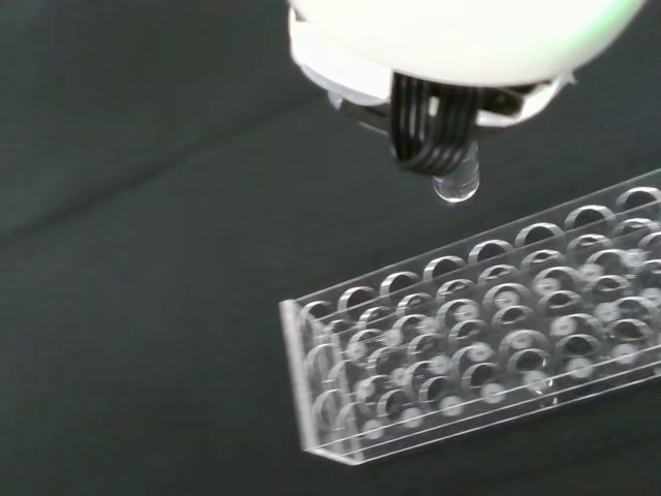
Where along the depth axis is the spot at pixel (611, 307), counting from the camera? Use inches.
About 13.8 inches.
Find the rack. Give the pixel, then the depth in inches.
(485, 341), 14.4 inches
